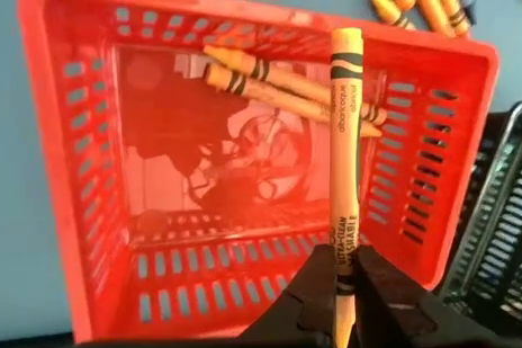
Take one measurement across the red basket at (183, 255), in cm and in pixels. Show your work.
Physical size ≈ 14.5 cm
Edge pixels: (47, 170), (469, 170)
Size in the image = 469 - 47 = 422 px
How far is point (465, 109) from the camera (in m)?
0.150
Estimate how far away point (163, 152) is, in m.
0.156
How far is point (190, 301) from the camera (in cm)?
15.5
